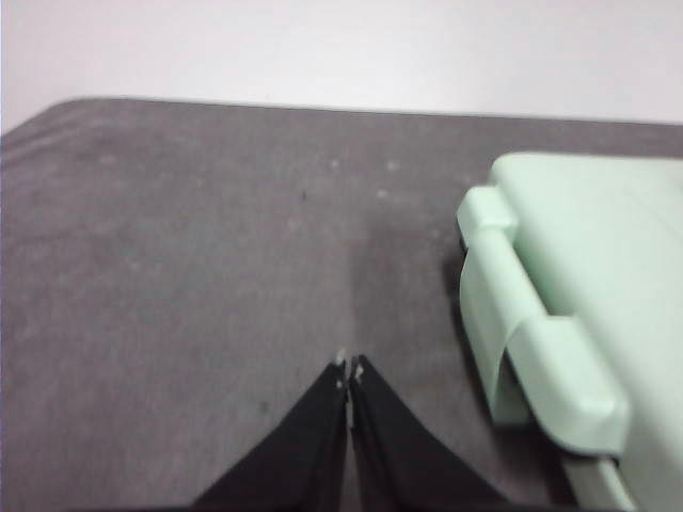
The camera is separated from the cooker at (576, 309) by 207 millimetres.
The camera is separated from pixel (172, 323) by 305 millimetres.
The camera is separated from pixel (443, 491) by 68 millimetres.
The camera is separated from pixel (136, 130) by 579 millimetres.
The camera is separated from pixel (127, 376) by 269 millimetres.
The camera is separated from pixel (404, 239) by 404 millimetres.
